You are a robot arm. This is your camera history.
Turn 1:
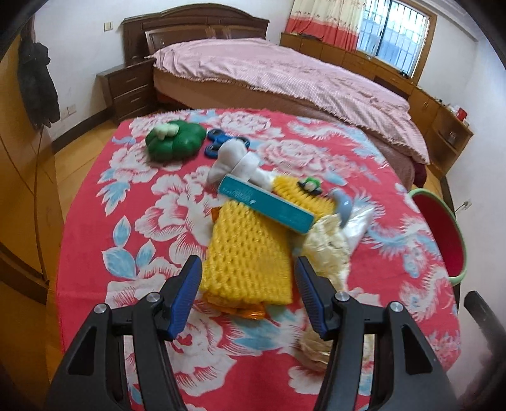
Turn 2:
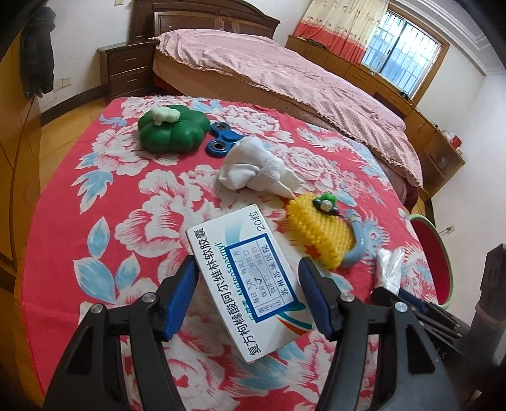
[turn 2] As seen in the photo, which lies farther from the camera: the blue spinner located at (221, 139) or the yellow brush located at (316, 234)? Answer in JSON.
{"answer": "blue spinner"}
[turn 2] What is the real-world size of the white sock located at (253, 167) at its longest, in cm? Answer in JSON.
{"answer_cm": 7.2}
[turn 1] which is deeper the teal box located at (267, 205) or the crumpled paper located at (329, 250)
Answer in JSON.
{"answer": "teal box"}
